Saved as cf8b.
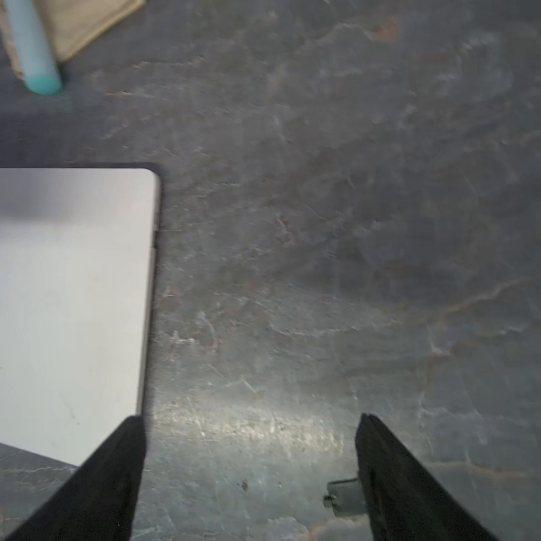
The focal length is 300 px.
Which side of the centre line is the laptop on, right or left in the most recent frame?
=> left
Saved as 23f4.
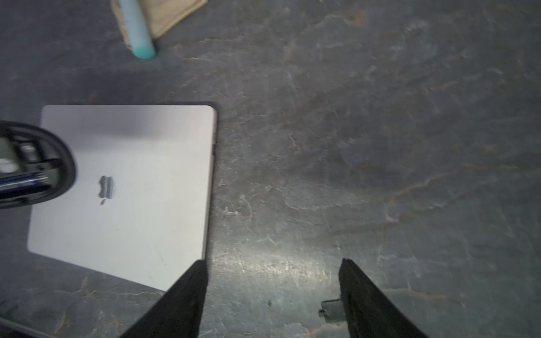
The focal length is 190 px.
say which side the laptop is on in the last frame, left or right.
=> left
